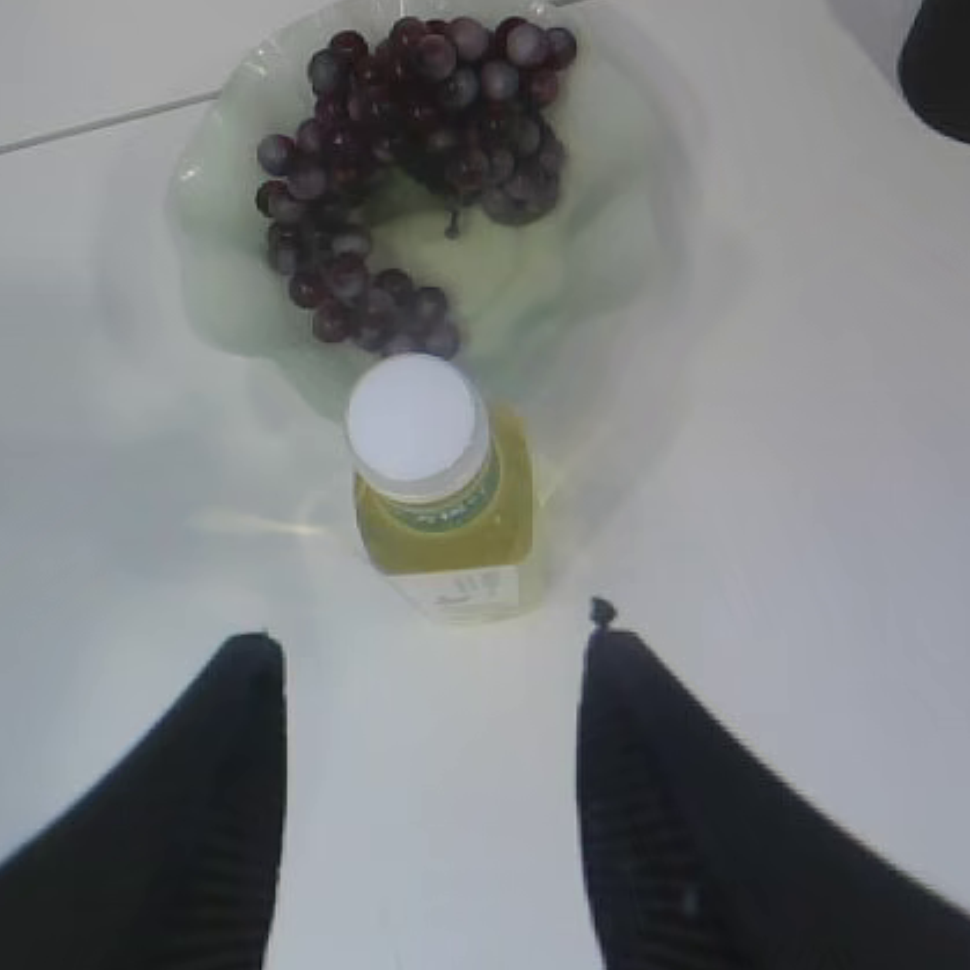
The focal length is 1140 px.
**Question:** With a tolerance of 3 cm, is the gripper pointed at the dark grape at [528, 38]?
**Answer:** No.

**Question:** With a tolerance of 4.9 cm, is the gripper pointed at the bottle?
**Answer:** No.

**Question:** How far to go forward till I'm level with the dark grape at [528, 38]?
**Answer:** 42.9 cm.

